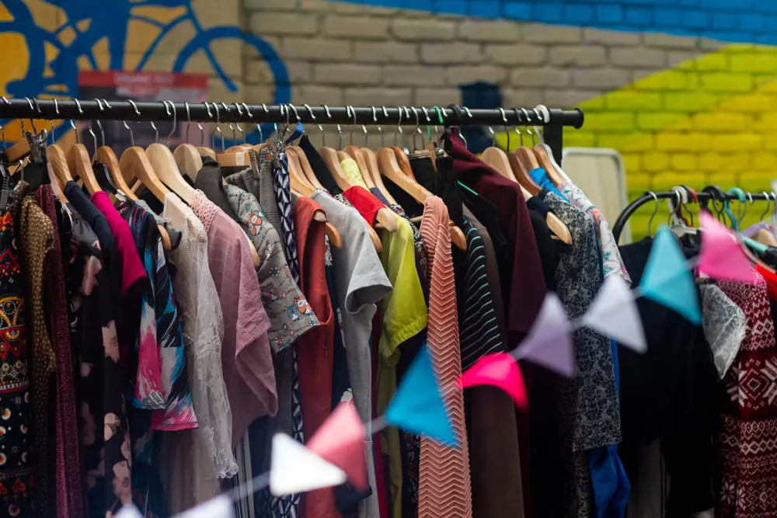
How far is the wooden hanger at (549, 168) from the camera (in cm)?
536.2
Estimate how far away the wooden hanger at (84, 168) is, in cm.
502.9
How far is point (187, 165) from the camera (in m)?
5.189
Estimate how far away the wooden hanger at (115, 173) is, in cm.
513.1
